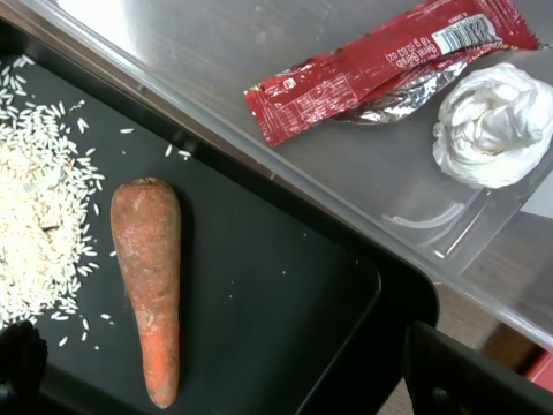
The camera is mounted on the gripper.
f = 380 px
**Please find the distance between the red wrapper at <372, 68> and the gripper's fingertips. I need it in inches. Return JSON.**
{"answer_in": 5.8}

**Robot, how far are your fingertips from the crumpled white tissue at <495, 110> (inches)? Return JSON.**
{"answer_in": 6.1}

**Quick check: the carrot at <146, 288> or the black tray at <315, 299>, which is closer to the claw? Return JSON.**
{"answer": "carrot"}

